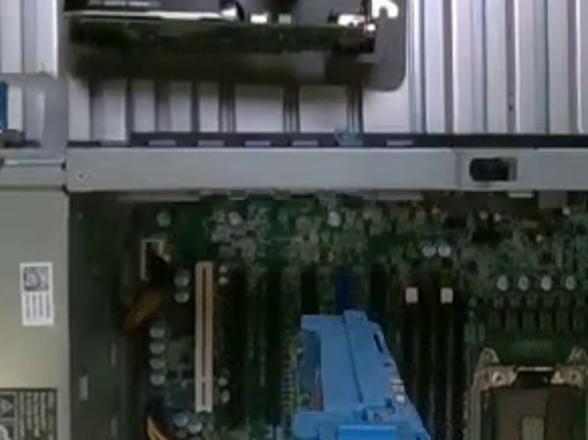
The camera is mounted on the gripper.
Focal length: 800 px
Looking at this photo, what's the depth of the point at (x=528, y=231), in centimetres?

47.8 cm

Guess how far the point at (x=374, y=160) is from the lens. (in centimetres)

32.2 cm

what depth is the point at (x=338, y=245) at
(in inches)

18.8 in

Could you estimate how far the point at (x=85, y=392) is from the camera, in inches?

13.9 in

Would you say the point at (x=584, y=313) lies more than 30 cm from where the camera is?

Yes

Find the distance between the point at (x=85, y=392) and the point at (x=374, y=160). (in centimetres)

16.3 cm

